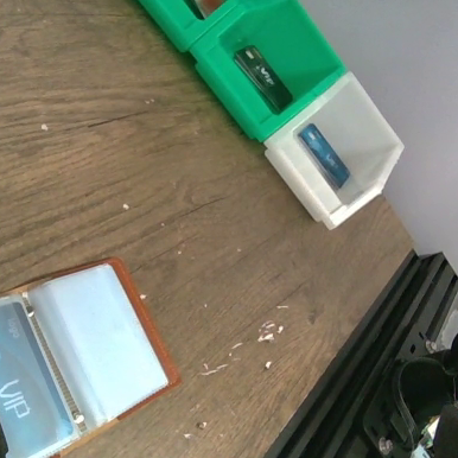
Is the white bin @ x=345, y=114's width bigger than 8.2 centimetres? yes
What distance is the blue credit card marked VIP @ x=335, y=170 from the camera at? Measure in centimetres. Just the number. 61.0
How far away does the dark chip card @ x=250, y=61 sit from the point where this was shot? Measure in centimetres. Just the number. 58.6
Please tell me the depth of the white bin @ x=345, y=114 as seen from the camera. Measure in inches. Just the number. 23.7
